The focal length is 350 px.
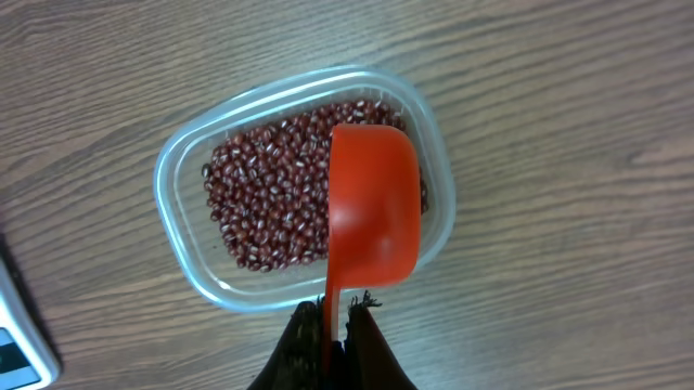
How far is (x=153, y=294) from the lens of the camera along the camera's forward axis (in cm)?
28.2

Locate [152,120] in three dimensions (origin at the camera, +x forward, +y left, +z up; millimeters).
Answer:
(260, 142, 54)

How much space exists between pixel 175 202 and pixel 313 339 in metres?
0.16

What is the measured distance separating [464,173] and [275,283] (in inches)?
5.95

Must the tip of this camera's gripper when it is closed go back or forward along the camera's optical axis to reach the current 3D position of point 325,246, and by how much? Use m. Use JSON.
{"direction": "forward", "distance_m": 0.126}

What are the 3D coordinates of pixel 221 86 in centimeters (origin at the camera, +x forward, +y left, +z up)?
(25.2, 8.8, 7.7)

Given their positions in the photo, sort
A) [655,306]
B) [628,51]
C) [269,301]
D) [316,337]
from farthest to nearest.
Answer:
[655,306], [628,51], [269,301], [316,337]

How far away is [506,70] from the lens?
24.0 centimetres

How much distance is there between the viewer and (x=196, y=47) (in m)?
0.25

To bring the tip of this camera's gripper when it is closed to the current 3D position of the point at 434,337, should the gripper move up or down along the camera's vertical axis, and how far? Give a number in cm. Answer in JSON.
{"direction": "down", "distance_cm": 7.8}

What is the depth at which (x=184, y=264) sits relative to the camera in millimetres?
197

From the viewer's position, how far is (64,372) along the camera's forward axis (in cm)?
29.9

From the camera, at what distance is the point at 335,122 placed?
214 mm

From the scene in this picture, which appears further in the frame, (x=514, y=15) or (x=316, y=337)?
(x=514, y=15)

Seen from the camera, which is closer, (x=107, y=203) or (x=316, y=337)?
(x=316, y=337)

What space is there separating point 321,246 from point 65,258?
0.22m

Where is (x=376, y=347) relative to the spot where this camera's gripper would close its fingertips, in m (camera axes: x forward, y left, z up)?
(-0.027, -0.007, 0.005)

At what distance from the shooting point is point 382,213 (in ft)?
0.30

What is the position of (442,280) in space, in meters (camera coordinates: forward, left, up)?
(0.266, -0.075, -0.066)

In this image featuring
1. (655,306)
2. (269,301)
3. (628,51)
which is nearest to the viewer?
(269,301)

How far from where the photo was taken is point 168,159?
0.19 m

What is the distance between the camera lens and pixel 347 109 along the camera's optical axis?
214 millimetres

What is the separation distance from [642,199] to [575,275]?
0.07 metres

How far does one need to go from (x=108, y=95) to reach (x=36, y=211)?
0.11 metres

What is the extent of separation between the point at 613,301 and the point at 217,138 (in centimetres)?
30.2

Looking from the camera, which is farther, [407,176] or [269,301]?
[269,301]

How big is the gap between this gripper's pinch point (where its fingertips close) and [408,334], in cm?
20.1
